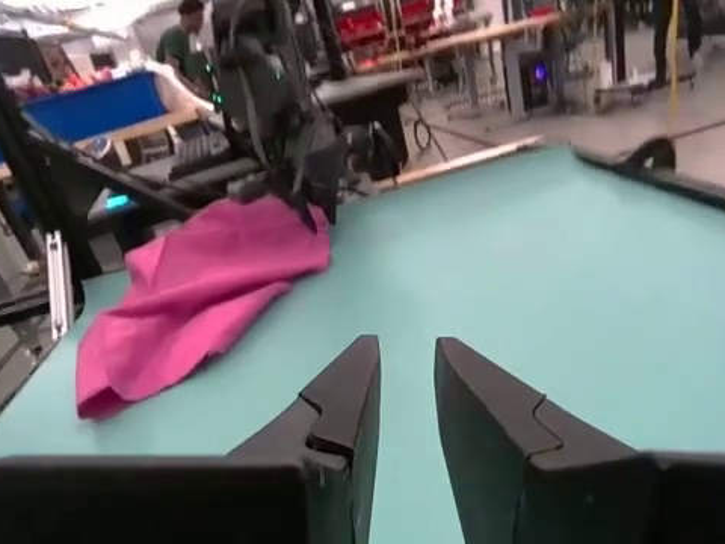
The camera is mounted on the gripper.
How far is it from the point at column 191, row 298 over to the point at column 147, row 432?
a: 0.040 m b: 0.159 m c: 0.080 m
b
distance from the point at column 401, row 519 to the point at column 633, row 197?
a: 0.994 m b: 0.452 m
b
What distance separates the point at column 168, row 377 from the camera?
a: 0.166 m b: 0.267 m c: 0.430 m
c
Looking at this photo, what's the depth of the point at column 401, row 519?
a: 0.118 m b: 0.570 m c: 0.054 m d: 0.260 m
d
